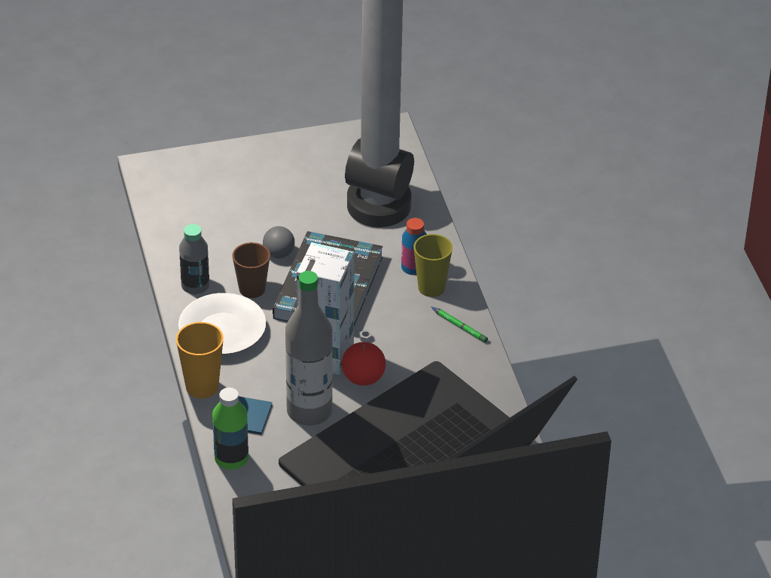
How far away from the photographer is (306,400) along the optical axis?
13.765 feet

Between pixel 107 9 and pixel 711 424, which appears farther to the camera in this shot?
pixel 107 9

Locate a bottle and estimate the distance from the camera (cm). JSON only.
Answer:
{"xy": [309, 357], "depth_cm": 412.8}

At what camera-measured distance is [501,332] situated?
18.520 feet

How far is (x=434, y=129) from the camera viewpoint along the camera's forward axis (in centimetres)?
614.8

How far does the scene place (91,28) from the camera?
6.42 meters

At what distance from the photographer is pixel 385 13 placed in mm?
4292

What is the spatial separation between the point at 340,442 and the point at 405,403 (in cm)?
14.0

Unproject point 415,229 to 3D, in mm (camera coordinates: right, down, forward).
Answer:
(52, -104, 4440)

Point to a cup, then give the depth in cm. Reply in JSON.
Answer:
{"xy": [432, 263], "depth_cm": 439.7}

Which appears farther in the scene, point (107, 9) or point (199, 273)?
point (107, 9)

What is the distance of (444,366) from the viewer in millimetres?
4325

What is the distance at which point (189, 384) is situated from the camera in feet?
13.98

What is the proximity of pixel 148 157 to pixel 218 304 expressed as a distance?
42.8 cm

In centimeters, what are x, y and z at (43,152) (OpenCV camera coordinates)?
(-81.0, -32.4, 606.7)

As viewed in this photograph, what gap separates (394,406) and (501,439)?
29.4 cm

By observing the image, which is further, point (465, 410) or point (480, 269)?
point (480, 269)

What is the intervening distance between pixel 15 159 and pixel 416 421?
210.5 centimetres

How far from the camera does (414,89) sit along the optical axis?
20.530 feet
